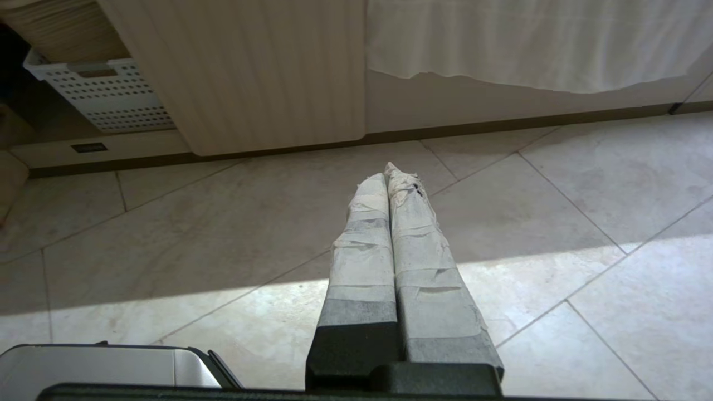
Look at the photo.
Query: How much distance separates the camera from the closed ribbed door at x=251, y=72?
Result: Estimated at 0.691 m.
Query: Let me know the depth of pixel x=518, y=373.
Result: The depth is 0.648 m.
Query: Determine the distance from the closed ribbed door at x=251, y=72 to pixel x=126, y=317.
Result: They're about 0.551 m apart.
Query: What is the depth value of pixel x=652, y=172?
Result: About 0.881 m.
Query: Pixel x=693, y=131 — depth?
Result: 0.953 m or so.
Query: Range to pixel x=79, y=321?
Result: About 0.720 m from the camera.
Query: So is pixel x=528, y=384 further from the camera than 1 m, would you say? Answer yes or no.
Result: no
